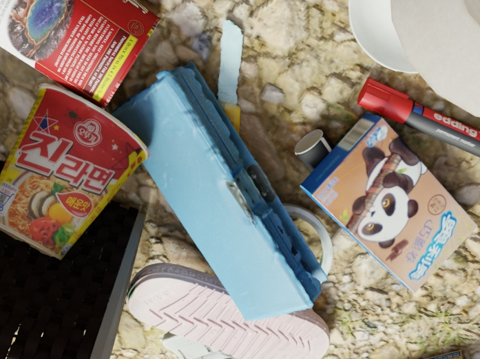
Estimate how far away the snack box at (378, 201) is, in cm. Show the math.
Opposite edges: (335, 145), (448, 256)
Real size: about 14.0 cm
Size in the image = sqrt((448 - 335)^2 + (256 - 145)^2) = 158 px
Focal length: about 630 px
Distance = focal length * real size / size in the image = 630 * 14.0 / 158 = 55.8 cm
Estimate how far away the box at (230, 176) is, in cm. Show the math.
Opposite edges: (158, 73), (308, 308)
Real size: about 24.7 cm
Size in the image = sqrt((308 - 158)^2 + (308 - 73)^2) = 279 px
Distance = focal length * real size / size in the image = 630 * 24.7 / 279 = 55.8 cm
